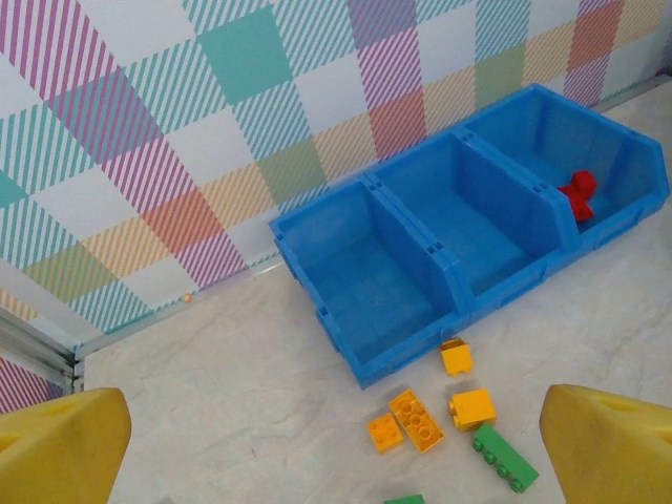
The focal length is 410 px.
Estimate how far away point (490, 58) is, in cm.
60.4
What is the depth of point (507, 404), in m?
0.459
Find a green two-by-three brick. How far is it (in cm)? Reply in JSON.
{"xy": [500, 456], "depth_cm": 40.4}
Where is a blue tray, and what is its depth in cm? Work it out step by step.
Position in the image: (452, 228)
Edge pixels: (433, 136), (523, 292)
Apparent span = √((523 − 433)² + (292 − 136)²) = 180 px
Real span ≈ 24.6 cm
Distance from the camera = focal length × real span / apparent span = 410 × 24.6 / 180 = 56.0 cm
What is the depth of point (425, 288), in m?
0.543
